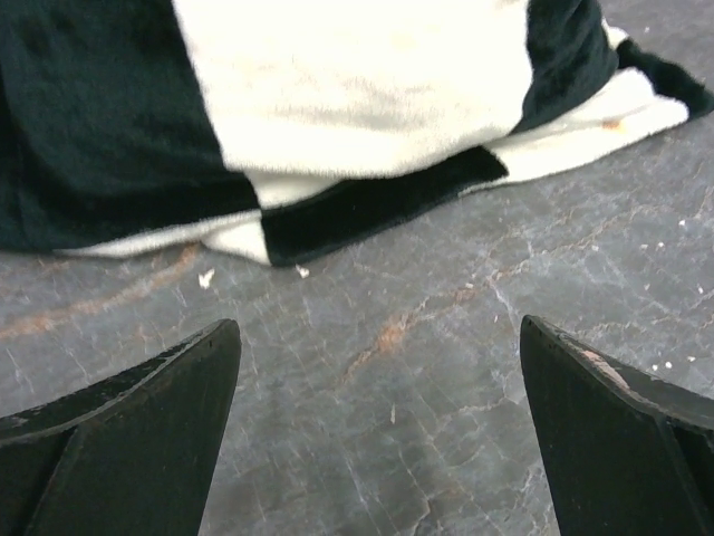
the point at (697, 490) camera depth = 0.063 metres
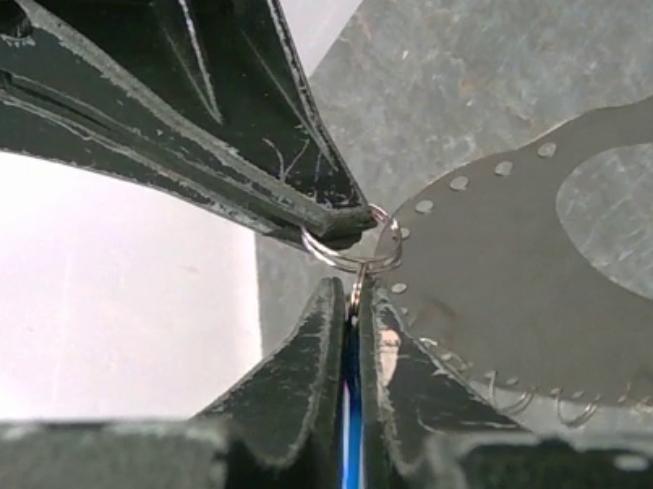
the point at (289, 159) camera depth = 0.150 metres
